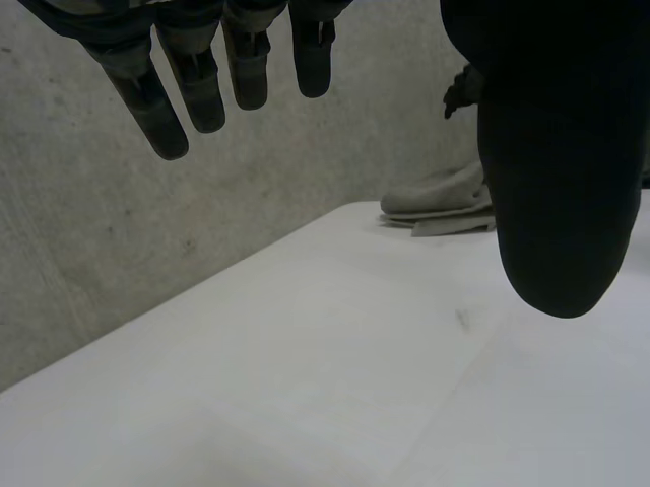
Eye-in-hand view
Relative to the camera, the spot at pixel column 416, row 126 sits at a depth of 1.246 meters.
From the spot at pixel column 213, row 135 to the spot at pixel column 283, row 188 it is 0.194 meters.
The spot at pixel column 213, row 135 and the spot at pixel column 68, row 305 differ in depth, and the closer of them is the spot at pixel column 68, row 305.
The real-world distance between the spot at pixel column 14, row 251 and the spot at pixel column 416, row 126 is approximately 1.071 meters.
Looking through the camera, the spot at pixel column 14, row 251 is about 0.552 meters away.
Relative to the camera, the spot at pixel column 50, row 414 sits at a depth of 0.454 meters.
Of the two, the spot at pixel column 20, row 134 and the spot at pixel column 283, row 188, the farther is the spot at pixel column 283, row 188.
